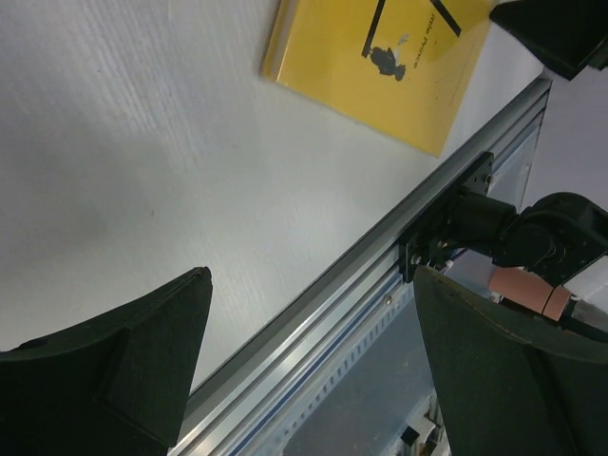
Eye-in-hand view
Input: What's the depth to the surface at <424, 189>?
Output: 38.7cm
Input: I'd like the distance from the camera to the surface at <285, 284>.
Output: 26.9cm
Input: Estimate the camera's range to the surface at <194, 362>.
Output: 12.9cm
